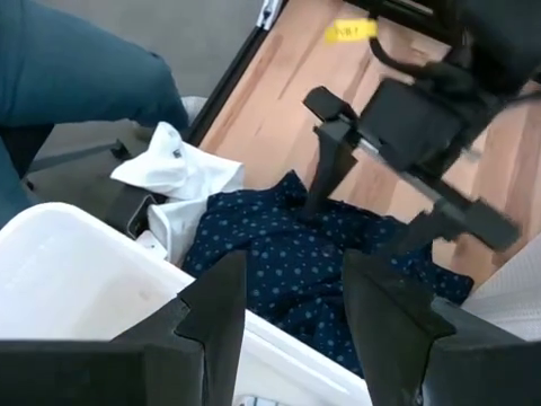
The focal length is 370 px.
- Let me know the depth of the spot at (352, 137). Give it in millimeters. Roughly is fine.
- 294 mm.
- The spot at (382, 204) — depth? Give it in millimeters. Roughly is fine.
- 436 mm.
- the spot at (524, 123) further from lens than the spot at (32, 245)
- Yes.
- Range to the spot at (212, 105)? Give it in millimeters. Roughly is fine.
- 455 mm.
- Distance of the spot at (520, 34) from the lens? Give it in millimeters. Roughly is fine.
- 177 mm.
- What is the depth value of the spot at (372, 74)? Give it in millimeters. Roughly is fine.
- 503 mm.
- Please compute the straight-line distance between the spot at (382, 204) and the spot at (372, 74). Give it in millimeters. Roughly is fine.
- 190 mm.
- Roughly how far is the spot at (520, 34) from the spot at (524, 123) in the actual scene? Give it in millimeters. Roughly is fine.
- 388 mm.
